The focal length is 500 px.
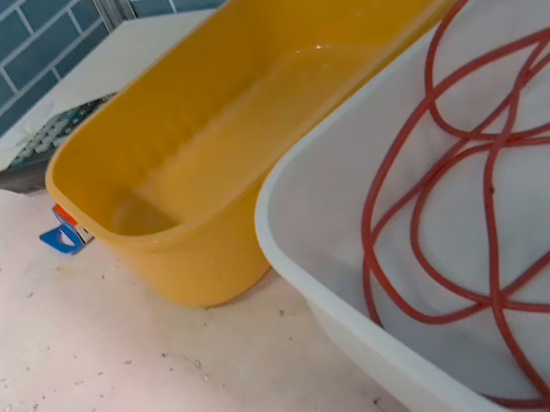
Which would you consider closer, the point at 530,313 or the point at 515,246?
the point at 530,313

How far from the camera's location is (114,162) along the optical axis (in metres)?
0.342

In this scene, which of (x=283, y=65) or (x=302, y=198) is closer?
(x=302, y=198)

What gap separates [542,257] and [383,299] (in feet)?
0.201

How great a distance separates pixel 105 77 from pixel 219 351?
1.322 ft

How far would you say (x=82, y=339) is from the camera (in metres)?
0.279

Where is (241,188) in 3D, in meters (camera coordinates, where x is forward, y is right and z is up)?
(0.222, -0.017, 0.006)

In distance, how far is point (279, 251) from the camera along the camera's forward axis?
0.626ft

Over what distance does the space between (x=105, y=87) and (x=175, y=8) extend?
19.1 centimetres

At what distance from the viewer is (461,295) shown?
8.95 inches

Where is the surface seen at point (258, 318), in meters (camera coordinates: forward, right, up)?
(0.255, -0.011, -0.054)

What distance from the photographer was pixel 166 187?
1.168 ft

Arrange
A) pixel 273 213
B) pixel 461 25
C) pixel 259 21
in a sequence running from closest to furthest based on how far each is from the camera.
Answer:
pixel 273 213 < pixel 461 25 < pixel 259 21

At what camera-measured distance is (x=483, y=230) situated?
0.834ft

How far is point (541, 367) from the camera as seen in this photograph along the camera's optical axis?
8.03 inches

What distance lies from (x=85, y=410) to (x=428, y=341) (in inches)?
6.54

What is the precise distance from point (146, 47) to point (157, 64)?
0.783 ft

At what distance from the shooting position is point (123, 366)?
0.256m

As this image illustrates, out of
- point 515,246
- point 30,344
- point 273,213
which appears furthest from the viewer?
point 30,344

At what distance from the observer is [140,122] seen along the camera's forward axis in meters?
0.351

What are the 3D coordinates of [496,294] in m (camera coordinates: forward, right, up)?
(0.220, 0.080, -0.033)

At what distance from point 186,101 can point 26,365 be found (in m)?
0.208
